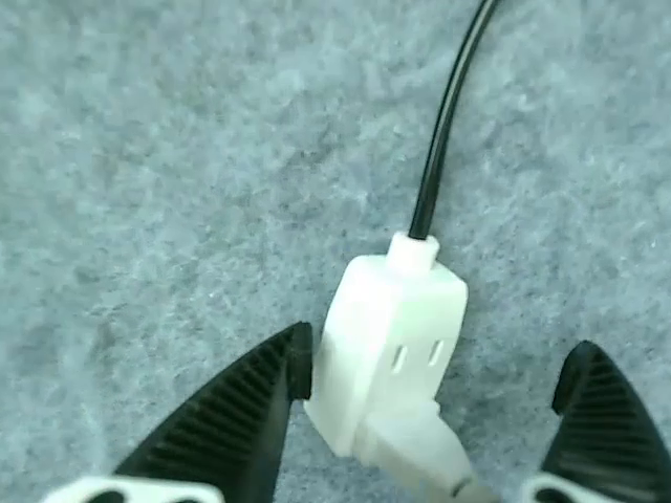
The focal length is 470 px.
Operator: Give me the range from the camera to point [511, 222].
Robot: Approximately 127 mm.
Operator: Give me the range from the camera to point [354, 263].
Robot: Approximately 119 mm.
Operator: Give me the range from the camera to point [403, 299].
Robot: Approximately 111 mm.
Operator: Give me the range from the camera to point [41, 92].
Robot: Approximately 98 mm.
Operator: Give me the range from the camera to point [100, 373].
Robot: Approximately 128 mm.
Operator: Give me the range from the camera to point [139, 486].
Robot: Approximately 73 mm.
